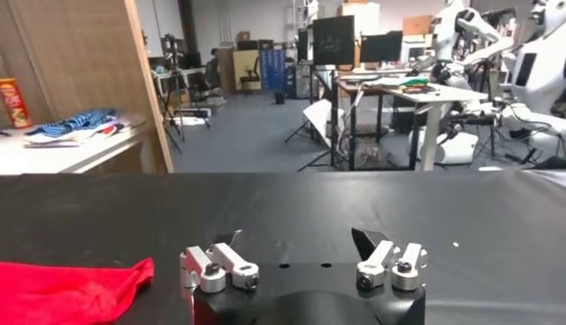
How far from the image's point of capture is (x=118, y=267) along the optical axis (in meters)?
0.39

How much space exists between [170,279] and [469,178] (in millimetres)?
560

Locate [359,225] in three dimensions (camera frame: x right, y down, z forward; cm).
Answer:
(11.5, 9.0, 45.1)

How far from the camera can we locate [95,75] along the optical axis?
55.10 inches

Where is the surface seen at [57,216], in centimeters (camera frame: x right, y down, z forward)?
(-41.3, 8.9, 52.3)

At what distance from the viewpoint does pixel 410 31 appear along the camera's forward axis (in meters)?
6.16

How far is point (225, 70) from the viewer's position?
6917mm

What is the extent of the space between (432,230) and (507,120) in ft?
3.90

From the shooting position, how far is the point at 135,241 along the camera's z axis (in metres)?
0.44

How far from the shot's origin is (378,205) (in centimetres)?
50.2

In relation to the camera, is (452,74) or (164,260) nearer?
(164,260)

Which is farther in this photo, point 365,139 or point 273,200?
point 365,139

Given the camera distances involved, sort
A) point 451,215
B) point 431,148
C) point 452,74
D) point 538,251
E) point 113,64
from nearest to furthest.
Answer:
1. point 538,251
2. point 451,215
3. point 113,64
4. point 431,148
5. point 452,74

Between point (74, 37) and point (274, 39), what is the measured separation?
5915 millimetres

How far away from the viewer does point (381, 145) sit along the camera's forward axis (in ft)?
10.44

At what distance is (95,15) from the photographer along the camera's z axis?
130.1 centimetres

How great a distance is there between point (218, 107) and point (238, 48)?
1871mm

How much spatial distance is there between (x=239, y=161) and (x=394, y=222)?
2.69m

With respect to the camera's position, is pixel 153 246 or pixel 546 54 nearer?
pixel 153 246

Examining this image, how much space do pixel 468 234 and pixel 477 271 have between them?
0.08 metres

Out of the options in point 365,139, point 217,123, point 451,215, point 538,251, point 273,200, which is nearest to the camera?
point 538,251

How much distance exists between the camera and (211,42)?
663.4cm

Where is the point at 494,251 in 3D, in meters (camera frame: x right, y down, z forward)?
(0.276, 0.110, 0.379)
